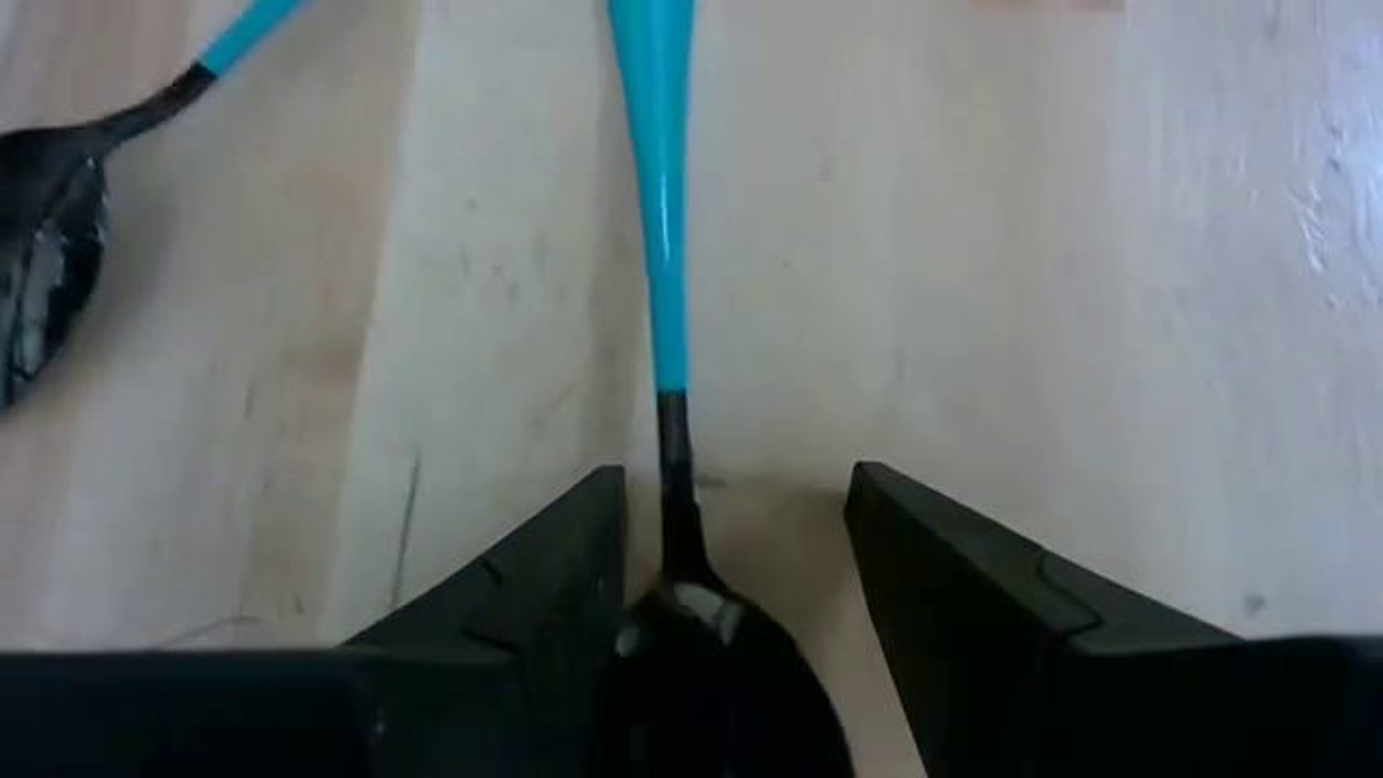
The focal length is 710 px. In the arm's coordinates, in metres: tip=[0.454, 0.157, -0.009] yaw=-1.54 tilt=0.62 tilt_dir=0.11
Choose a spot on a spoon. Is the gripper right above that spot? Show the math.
Spoon: at (55, 154)
Spot straight below the gripper: (754, 511)
Error right in the image ≈ -0.109 m
Error up in the image ≈ 0.054 m
Image right, in the arm's axes = (cos(yaw), sin(yaw)) = (cos(-1.54), sin(-1.54)) = (0.031, -1.000)
Image up, in the arm's axes = (-sin(yaw), cos(yaw)) = (1.000, 0.031)
Move = error right × image right + error up × image up = -0.109 × (0.031, -1.000) + 0.054 × (1.000, 0.031) = (0.051, 0.111) m
Goal = tip + move = (0.454, 0.157) + (0.051, 0.111) = (0.505, 0.268) m
Distance to move = √(0.051² + 0.111²) = 0.122 m
Lined up (within 0.02 m)? 0.122 ≥ 0.02, so no
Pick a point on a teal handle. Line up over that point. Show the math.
Teal handle: at (651, 44)
Spot straight below the gripper: (754, 511)
Error right in the image ≈ -0.017 m
Error up in the image ≈ 0.079 m
Image right, in the arm's axes = (cos(yaw), sin(yaw)) = (cos(-1.54), sin(-1.54)) = (0.031, -1.000)
Image up, in the arm's axes = (-sin(yaw), cos(yaw)) = (1.000, 0.031)
Move = error right × image right + error up × image up = -0.017 × (0.031, -1.000) + 0.079 × (1.000, 0.031) = (0.078, 0.019) m
Goal = tip + move = (0.454, 0.157) + (0.078, 0.019) = (0.532, 0.176) m
Distance to move = √(0.078² + 0.019²) = 0.080 m
Lined up to begin with (within 0.02 m)? 0.080 ≥ 0.02, so no
